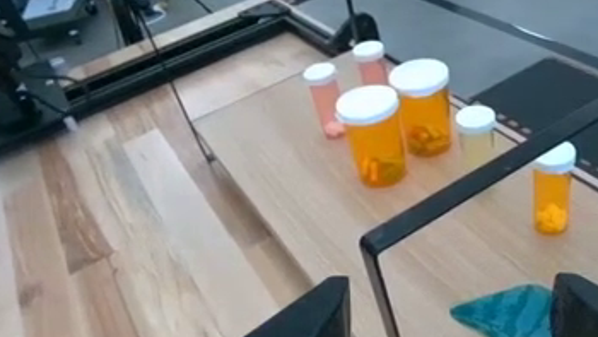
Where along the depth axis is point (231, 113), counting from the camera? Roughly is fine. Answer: About 577 millimeters.
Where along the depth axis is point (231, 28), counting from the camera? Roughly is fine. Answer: About 854 millimeters.
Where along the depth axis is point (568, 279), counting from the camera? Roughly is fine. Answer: About 93 millimeters.
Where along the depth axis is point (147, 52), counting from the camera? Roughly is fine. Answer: About 858 millimeters.
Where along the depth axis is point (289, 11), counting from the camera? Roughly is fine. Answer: About 845 millimeters.
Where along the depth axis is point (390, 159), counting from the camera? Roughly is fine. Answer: About 411 millimeters.
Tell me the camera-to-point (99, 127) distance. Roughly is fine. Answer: About 736 millimeters.
